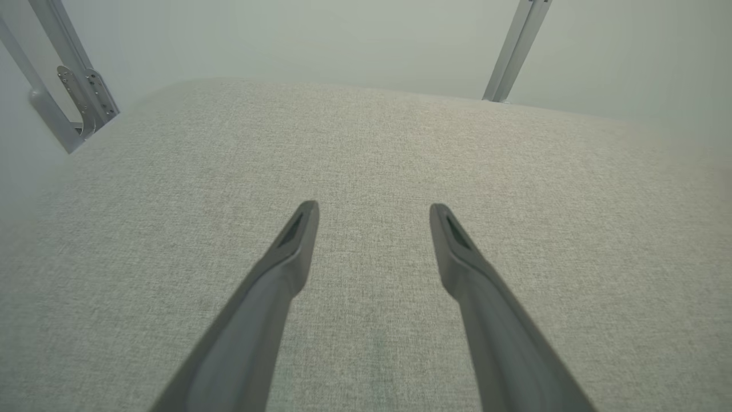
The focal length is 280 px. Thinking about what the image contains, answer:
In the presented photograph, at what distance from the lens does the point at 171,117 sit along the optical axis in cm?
28.5

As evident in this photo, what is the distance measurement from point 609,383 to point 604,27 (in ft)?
2.44

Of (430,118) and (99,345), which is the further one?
(430,118)

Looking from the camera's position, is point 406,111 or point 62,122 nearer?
point 406,111

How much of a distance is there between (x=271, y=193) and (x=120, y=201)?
0.11 m

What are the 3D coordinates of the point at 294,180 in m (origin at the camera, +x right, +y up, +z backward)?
(-0.057, 0.015, -0.231)

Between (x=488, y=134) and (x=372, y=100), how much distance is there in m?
0.14

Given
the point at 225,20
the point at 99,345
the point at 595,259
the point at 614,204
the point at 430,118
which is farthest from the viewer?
the point at 225,20

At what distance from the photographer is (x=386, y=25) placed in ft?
1.88

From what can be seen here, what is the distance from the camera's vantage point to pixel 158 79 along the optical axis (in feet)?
2.02

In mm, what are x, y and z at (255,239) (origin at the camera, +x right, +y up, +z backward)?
(-74, -28, -190)

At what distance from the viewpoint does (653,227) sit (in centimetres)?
23.5

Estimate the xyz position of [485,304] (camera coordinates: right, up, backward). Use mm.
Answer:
(32, -28, -72)

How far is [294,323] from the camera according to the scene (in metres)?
0.16

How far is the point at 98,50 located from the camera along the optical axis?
56.1cm

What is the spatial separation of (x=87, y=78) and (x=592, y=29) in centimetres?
112.0

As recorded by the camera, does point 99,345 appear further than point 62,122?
No

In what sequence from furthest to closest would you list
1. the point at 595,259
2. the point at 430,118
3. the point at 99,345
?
the point at 430,118 > the point at 595,259 > the point at 99,345

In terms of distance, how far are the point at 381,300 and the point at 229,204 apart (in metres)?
0.13

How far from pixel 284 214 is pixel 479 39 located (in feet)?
2.02

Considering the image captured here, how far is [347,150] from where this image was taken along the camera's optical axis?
0.875 ft

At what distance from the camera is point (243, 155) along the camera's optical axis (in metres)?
0.25

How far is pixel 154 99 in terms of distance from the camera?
0.31 metres
